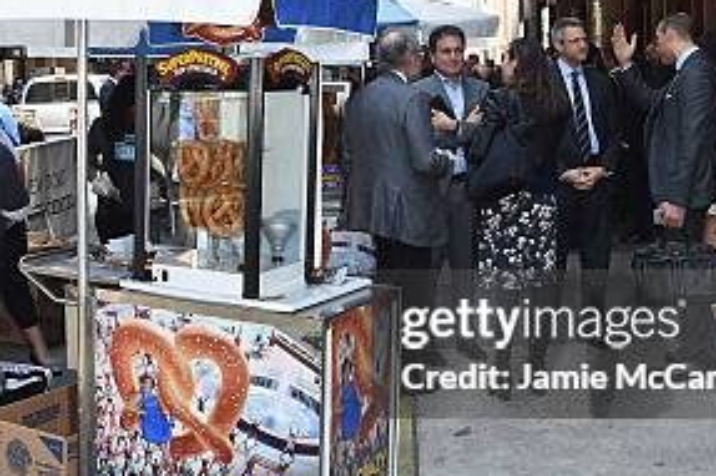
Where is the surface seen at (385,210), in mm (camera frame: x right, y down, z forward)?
(143, -148, 6771)

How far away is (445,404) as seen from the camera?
670 centimetres

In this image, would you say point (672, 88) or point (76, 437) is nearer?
point (76, 437)

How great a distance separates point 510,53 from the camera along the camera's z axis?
7130 mm

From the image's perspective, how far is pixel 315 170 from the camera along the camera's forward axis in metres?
4.91

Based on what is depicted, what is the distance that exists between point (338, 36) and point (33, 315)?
244 centimetres

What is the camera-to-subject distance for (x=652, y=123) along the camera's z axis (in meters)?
7.72

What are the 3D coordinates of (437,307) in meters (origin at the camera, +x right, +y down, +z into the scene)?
(0.49, 0.43, 7.88)

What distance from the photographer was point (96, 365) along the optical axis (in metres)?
4.91

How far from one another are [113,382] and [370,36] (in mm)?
1953

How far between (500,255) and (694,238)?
1.91 metres

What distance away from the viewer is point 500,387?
22.4 feet

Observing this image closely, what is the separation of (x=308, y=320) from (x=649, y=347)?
3384mm

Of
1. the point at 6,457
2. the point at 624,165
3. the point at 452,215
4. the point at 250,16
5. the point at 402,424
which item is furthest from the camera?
the point at 624,165

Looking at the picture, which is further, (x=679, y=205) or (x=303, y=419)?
(x=679, y=205)

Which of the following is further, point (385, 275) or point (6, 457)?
point (385, 275)

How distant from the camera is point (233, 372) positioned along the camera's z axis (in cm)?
453

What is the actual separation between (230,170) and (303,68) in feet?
1.62

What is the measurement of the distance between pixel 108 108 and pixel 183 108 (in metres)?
3.90

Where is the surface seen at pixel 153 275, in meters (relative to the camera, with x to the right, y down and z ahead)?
(-0.81, 0.15, 4.90)

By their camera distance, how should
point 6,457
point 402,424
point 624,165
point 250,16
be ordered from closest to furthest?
1. point 250,16
2. point 6,457
3. point 402,424
4. point 624,165

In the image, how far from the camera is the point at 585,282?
23.9 ft

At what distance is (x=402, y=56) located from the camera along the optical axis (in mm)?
6907
